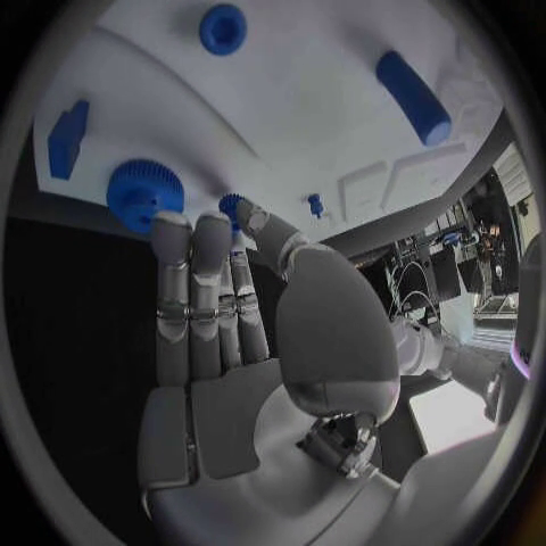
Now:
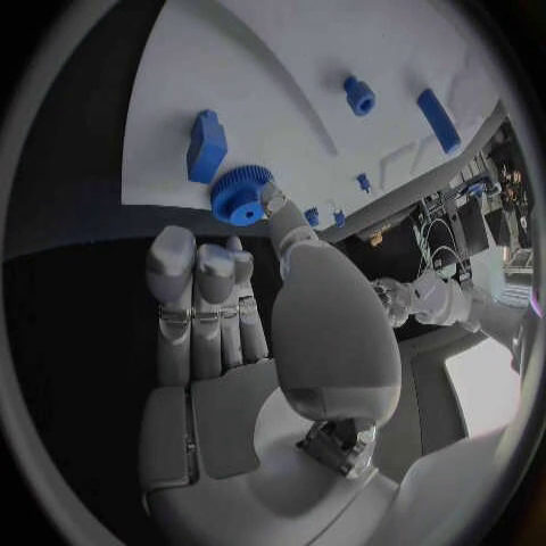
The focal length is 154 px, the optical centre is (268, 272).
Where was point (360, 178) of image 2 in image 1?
[310, 199]
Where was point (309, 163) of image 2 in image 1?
[228, 166]
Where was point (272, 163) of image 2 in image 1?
[174, 161]
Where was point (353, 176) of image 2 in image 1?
[301, 196]
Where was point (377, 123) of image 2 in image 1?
[322, 116]
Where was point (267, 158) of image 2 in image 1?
[166, 155]
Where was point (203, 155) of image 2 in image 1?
moved
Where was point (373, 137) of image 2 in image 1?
[321, 139]
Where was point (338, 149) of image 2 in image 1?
[265, 150]
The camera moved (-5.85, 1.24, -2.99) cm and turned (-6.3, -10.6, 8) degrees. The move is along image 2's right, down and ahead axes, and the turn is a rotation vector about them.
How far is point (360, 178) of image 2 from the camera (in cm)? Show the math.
Match in image 1: (310, 199)
Lens distortion: too large to triangulate
Estimated depth ≈ 16.9 cm
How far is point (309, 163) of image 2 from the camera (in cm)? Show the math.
Match in image 1: (228, 166)
Lens distortion: too large to triangulate
Estimated depth ≈ 12.7 cm
